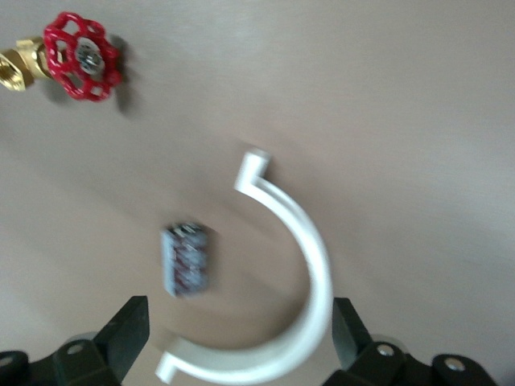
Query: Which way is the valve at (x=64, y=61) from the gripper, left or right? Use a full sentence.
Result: Relative to my fingers, the valve at (x=64, y=61) is on my left.
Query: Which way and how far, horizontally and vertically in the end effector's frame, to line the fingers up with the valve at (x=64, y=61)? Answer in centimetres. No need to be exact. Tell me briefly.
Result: You'd move 10cm left and 14cm up.
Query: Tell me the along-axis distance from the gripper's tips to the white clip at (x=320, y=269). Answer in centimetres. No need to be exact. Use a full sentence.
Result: Along where the gripper points, the separation between its tips and the white clip at (x=320, y=269) is 4cm.
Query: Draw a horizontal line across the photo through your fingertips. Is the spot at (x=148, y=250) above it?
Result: Yes.
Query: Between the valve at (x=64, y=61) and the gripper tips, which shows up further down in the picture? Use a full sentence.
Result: In the picture, the gripper tips appear further down.
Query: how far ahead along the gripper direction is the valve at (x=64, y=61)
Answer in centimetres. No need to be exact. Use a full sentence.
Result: The along-axis distance from the fingertips to the valve at (x=64, y=61) works out to 2cm.
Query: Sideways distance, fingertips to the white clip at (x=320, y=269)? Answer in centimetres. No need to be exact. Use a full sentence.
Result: Relative to the jaws, the side-to-side position of the white clip at (x=320, y=269) is 5cm right.
